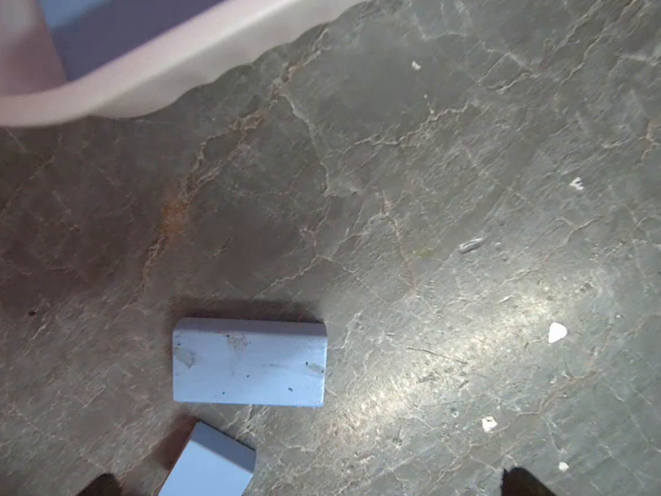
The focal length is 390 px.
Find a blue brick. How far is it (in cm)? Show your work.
Location: (208, 480)
Endpoints: (178, 459), (242, 493)
Span in pixels = √((242 − 178)² + (493 − 459)²) = 72 px
Actual span ≈ 3.0 cm
Distance from the camera = focal length × actual span / span in pixels = 390 × 3.0 / 72 = 16.2 cm
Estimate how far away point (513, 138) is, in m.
0.153
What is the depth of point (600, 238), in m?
0.162
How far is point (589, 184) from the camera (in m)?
0.157
